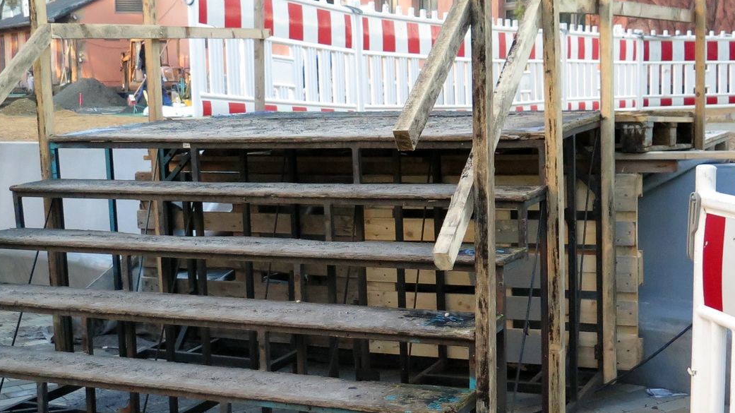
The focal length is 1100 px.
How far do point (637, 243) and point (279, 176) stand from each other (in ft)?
6.87

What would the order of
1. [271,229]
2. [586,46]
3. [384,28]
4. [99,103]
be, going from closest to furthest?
1. [271,229]
2. [384,28]
3. [586,46]
4. [99,103]

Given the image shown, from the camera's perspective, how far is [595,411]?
5.27m

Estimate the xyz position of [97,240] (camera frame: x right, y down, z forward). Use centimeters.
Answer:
(-119, 15, 480)

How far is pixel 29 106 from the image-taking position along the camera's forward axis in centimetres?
2790

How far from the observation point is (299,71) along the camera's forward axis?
28.6 feet

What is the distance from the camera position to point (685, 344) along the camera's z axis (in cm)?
552

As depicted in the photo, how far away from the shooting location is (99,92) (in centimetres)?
3440

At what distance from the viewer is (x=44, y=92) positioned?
5674mm

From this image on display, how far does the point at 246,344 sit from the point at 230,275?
526 mm

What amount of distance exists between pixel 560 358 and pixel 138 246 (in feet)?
6.08

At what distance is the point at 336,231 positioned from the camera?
600cm

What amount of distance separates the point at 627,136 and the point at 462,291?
45.5 inches

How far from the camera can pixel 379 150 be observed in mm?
5800

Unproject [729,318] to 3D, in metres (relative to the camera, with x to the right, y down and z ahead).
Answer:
(1.03, 0.32, 3.19)

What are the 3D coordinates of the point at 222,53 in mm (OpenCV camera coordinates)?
(-1044, -1103, 7907)

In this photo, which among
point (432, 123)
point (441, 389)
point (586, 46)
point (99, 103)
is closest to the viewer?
point (441, 389)

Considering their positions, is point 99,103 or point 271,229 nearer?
point 271,229

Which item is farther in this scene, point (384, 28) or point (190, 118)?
point (384, 28)

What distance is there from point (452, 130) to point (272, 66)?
12.2 ft

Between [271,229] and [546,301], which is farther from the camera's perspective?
[271,229]

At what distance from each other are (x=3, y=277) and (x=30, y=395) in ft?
9.85

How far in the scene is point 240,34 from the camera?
7.09m
